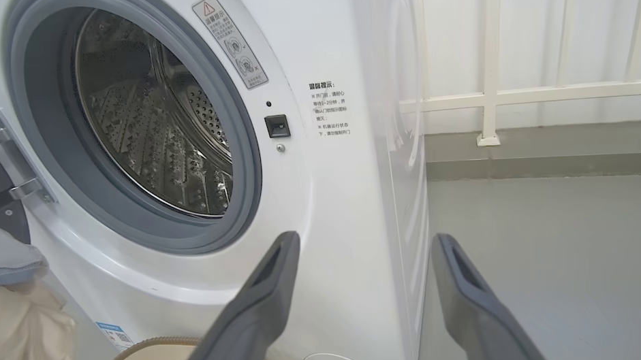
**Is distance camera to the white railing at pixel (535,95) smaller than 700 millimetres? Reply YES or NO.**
NO

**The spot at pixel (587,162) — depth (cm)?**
83.0 centimetres

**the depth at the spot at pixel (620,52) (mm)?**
787 millimetres

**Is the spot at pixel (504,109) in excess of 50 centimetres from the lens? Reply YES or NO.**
YES

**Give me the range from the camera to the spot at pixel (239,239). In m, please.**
0.427 metres

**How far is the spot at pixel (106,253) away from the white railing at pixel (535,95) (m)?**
1.060 metres

